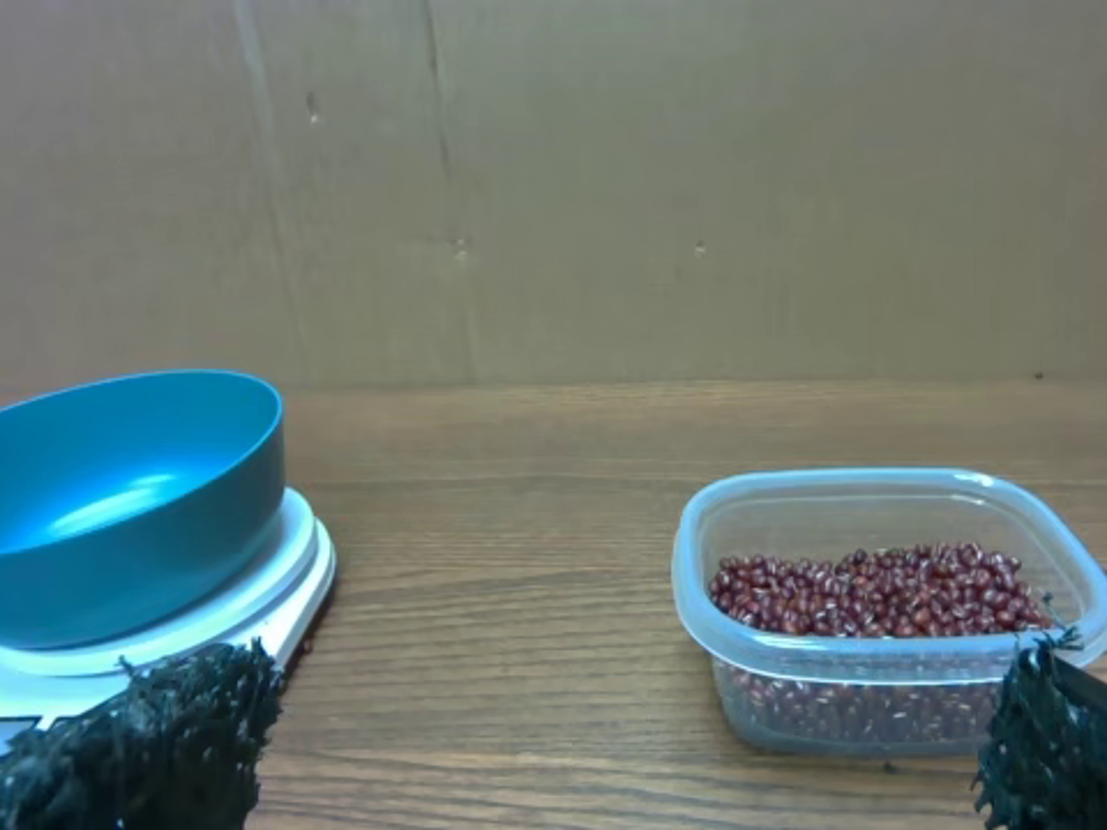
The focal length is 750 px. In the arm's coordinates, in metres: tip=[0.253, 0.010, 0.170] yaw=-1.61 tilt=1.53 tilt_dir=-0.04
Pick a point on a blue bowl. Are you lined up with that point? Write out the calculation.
Blue bowl: pixel (95, 499)
Spot straight below the gripper: below the picture
Gap right in the picture: about -0.298 m
Gap up in the picture: about 0.265 m
Picture right, in the arm's axes = (cos(yaw), sin(yaw)) = (cos(-1.61), sin(-1.61)) = (-0.039, -0.999)
Picture up, in the arm's axes = (-sin(yaw), cos(yaw)) = (0.999, -0.039)
Move = gap right * picture right + gap up * picture up = -0.298 * (-0.039, -0.999) + 0.265 * (0.999, -0.039) = (0.276, 0.287) m
Goal = tip + move = (0.253, 0.010) + (0.276, 0.287) = (0.529, 0.297) m
Length of the move = sqrt(0.276^2 + 0.287^2) = 0.398 m
Lined up (within 0.02 m)? 0.398 >= 0.02, so no
